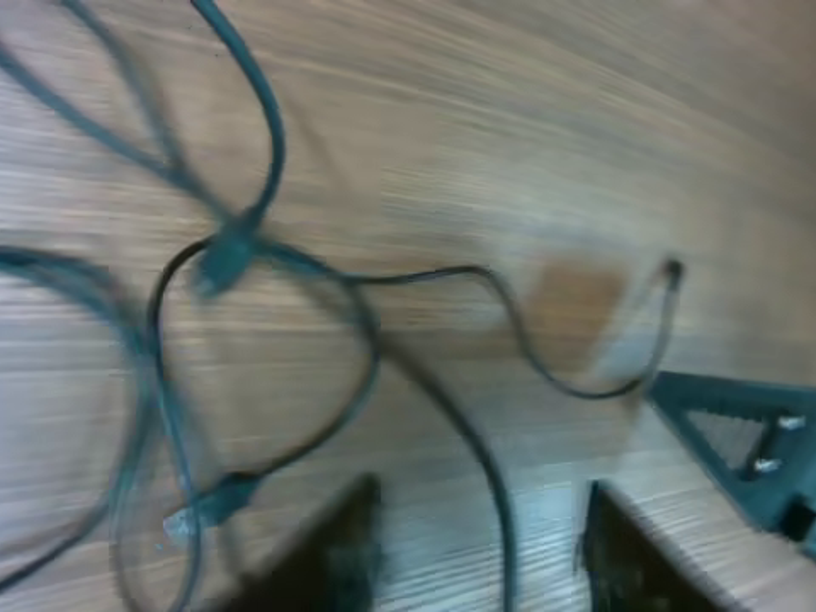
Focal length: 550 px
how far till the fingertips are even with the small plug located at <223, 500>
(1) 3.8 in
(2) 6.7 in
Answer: 1
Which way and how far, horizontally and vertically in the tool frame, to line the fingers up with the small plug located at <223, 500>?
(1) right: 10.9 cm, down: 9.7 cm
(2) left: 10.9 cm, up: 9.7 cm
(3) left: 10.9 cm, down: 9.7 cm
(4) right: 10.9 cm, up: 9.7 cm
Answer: 3
